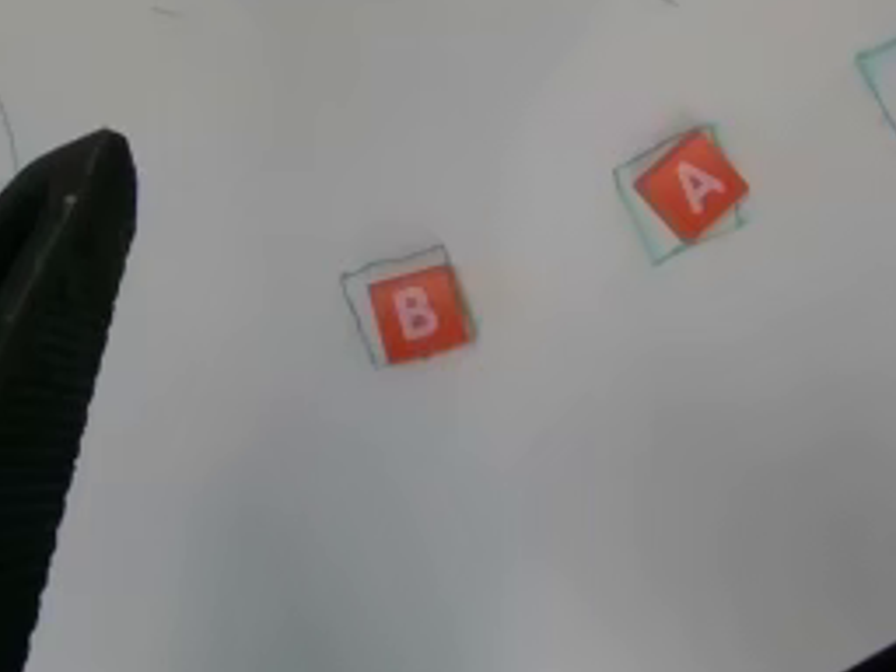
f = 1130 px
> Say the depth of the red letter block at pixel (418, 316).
0.408 meters
